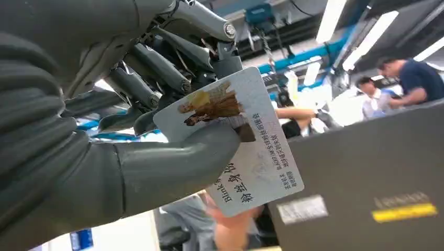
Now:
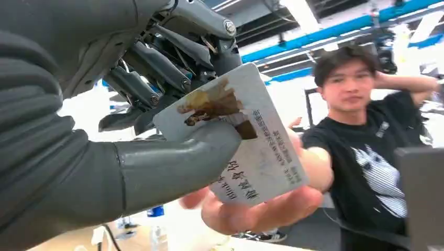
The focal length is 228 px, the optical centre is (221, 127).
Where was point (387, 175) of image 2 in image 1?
hidden
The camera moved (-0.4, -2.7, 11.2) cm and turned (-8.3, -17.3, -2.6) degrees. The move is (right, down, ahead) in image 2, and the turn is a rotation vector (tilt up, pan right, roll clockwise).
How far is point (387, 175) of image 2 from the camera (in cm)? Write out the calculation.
Match in image 1: hidden, so can't triangulate
Depth ≈ 61.6 cm
